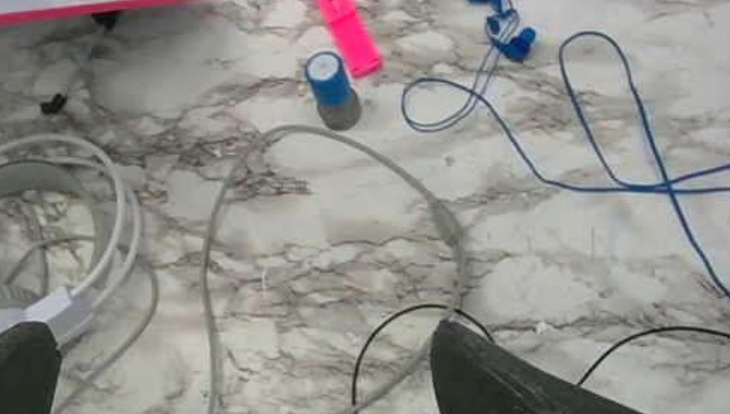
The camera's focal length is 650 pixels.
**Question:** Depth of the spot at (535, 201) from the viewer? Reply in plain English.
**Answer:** About 46.6 centimetres.

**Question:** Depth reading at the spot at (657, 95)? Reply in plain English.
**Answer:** It's 48.1 centimetres away.

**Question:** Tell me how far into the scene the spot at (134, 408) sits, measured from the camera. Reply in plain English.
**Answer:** I'd say 45.9 centimetres.

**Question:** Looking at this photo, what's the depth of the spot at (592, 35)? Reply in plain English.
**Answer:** That's 50.8 centimetres.

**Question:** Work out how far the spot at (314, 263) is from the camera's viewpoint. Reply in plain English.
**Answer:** Maybe 47.8 centimetres.

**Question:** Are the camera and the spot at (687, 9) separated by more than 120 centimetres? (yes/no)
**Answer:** no

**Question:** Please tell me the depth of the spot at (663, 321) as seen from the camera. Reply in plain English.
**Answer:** 42.3 centimetres or so.

